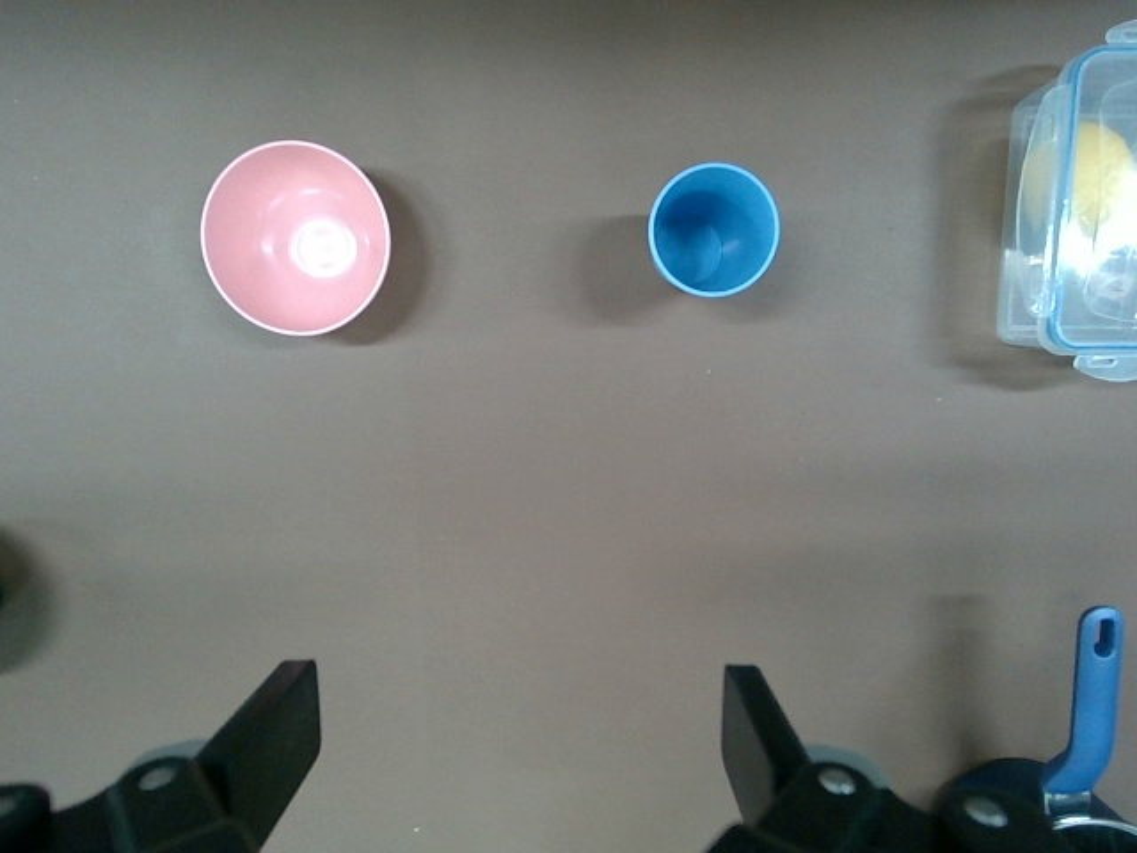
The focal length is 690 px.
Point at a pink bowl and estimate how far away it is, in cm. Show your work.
Location: (294, 221)
Opposite edges: (295, 141), (295, 334)
Size in pixels = 334 - 141 = 193 px
True size ≈ 13.6 cm
Depth = focal length * true size / size in pixels = 690 * 13.6 / 193 = 48.6 cm
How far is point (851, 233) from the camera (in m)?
0.535
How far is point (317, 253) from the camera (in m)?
0.533
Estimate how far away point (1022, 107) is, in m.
0.519
